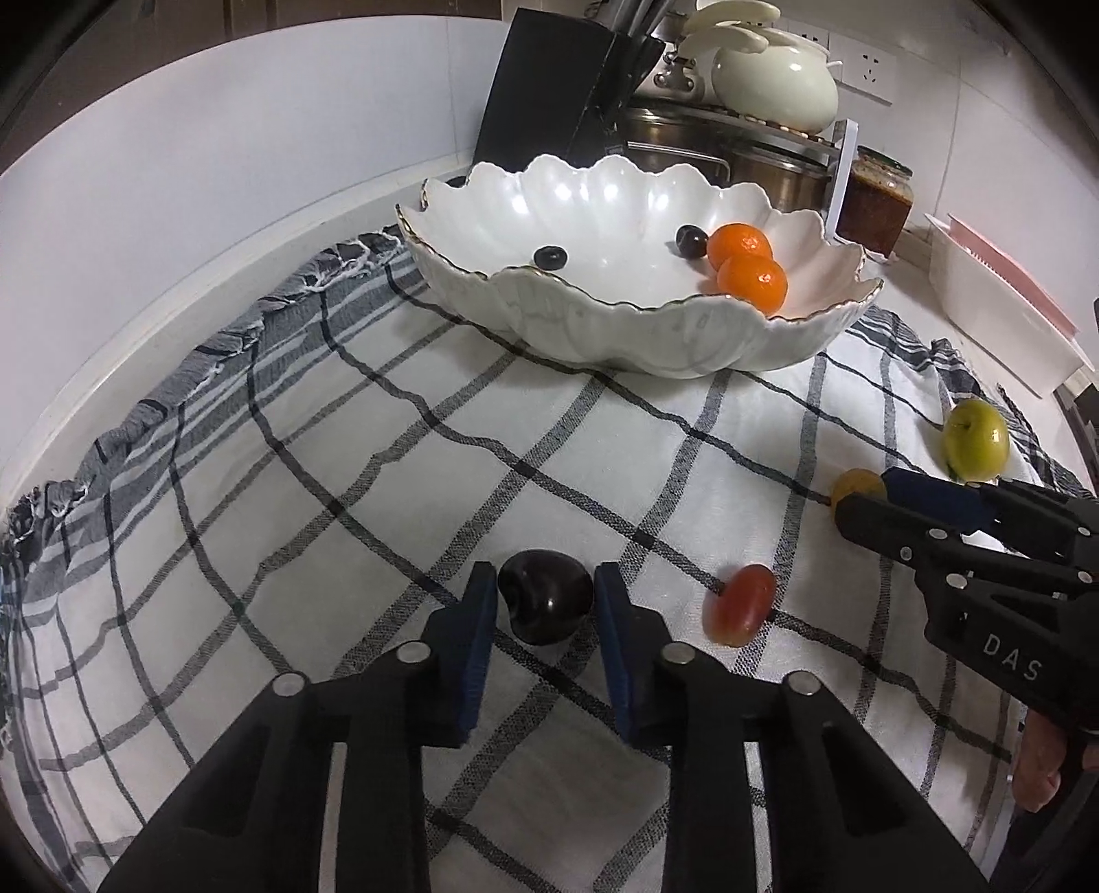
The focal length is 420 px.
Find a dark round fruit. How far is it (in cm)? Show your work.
Position in the image: (543, 587)
Edge pixels: (534, 549), (562, 640)
Span in pixels = sqrt((562 - 534)^2 + (640 - 549)^2) = 95 px
True span: about 2.8 cm
Depth = focal length * true span / span in pixels = 420 * 2.8 / 95 = 12.4 cm
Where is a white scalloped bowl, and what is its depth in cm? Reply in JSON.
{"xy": [654, 321], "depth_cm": 13.2}
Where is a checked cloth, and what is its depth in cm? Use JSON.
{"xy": [314, 485], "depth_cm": 16.2}
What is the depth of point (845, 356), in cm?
22.1
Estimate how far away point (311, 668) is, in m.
0.114
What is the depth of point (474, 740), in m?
0.103
